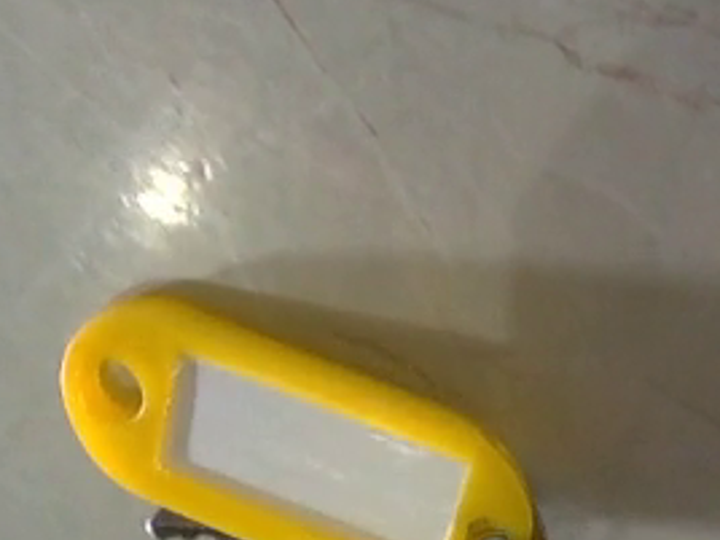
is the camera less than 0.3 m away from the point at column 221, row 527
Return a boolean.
True
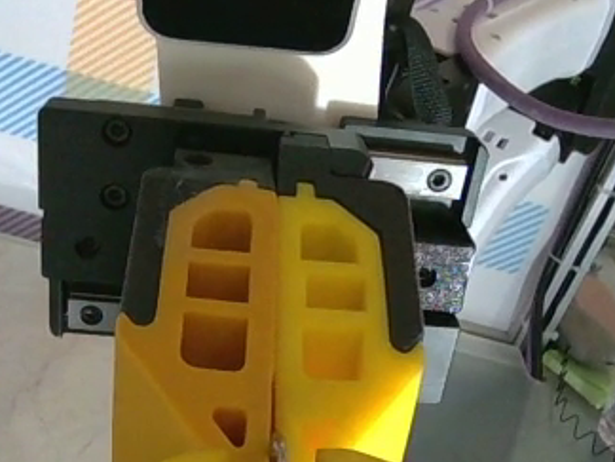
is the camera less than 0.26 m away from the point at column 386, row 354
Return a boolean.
True
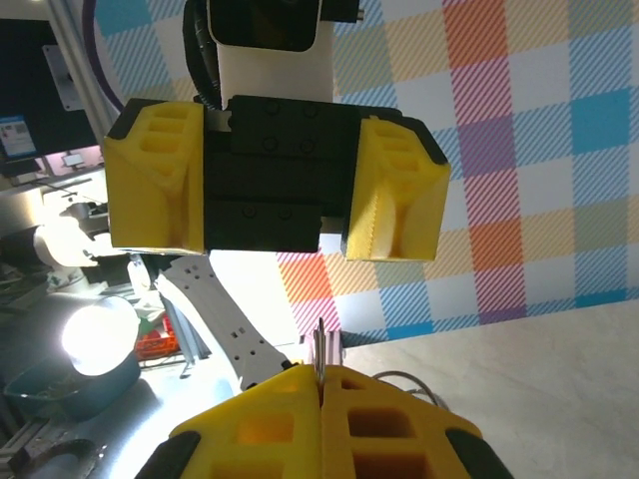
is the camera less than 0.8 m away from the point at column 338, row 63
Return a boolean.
True
